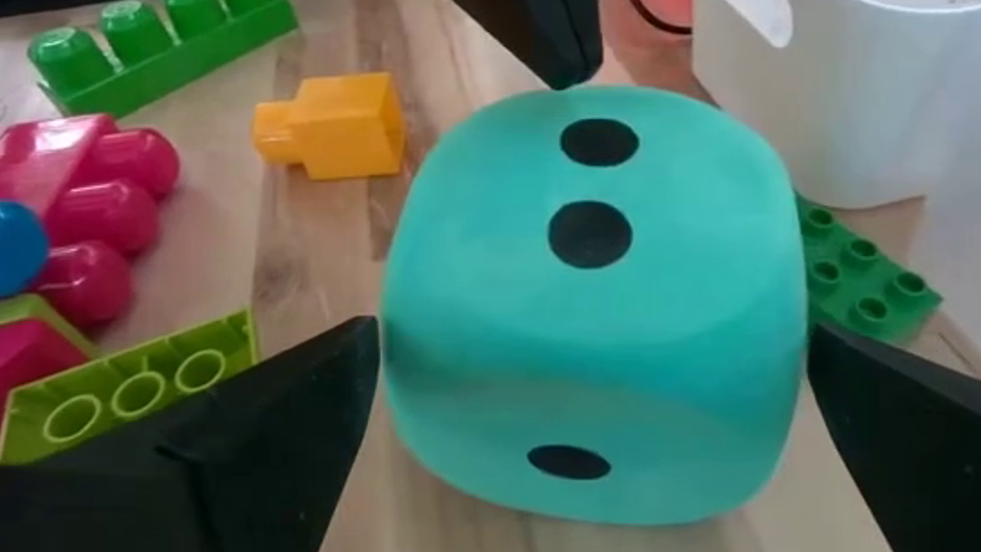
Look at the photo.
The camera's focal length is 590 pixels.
### If a text caption were centered exactly between the long green brick at (871, 296) and the teal die at (595, 303), on which side of the caption would the teal die at (595, 303) be: right or left?
left

### If a tool must reach the long green brick at (871, 296) from the side not facing the teal die at (595, 303), is that left or right, from the camera's view?
right

### Does reaching the teal die at (595, 303) with the camera take a longer move than reaching the long green brick at (871, 296)?
no

### Would the camera flash's light be stronger by the time it reached the long green brick at (871, 296) than at the teal die at (595, 303)?
no

